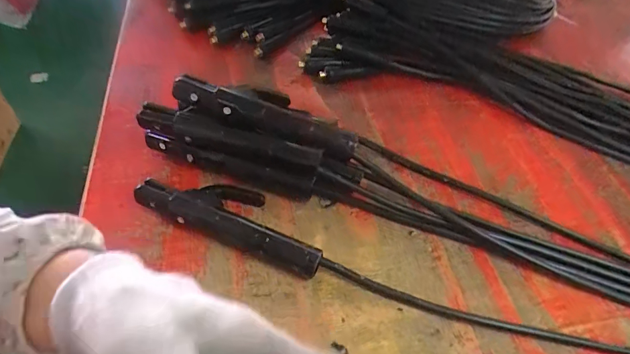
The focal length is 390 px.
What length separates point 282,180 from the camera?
0.420m

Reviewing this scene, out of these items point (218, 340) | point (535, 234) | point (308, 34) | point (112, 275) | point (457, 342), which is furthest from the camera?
point (308, 34)

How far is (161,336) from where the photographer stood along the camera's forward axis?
0.502 feet

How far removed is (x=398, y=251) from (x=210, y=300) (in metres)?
0.257

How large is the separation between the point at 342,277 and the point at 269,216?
0.320 feet

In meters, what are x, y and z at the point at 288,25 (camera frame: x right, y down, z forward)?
(-0.042, -0.240, 0.620)

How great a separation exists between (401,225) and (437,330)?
0.109 meters

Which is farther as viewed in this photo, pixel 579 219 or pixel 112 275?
pixel 579 219

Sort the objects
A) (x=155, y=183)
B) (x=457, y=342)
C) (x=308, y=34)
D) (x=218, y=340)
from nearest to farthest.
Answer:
(x=218, y=340)
(x=457, y=342)
(x=155, y=183)
(x=308, y=34)

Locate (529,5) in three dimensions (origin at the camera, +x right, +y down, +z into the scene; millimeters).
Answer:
(370, -296, 676)

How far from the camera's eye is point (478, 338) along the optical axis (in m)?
0.349

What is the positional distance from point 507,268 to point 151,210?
362mm

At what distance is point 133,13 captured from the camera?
0.738 m

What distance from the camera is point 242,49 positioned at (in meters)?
0.606

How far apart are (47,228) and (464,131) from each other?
0.454 metres

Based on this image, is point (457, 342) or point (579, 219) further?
point (579, 219)

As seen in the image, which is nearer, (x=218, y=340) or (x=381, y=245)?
(x=218, y=340)

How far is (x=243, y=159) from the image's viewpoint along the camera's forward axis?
0.414 m

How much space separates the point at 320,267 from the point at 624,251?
0.337 metres

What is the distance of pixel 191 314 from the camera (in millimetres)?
168

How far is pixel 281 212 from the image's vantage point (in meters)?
0.413

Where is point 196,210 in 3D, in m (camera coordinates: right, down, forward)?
(-0.113, 0.032, 0.374)

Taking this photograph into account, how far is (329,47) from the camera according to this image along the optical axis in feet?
1.750
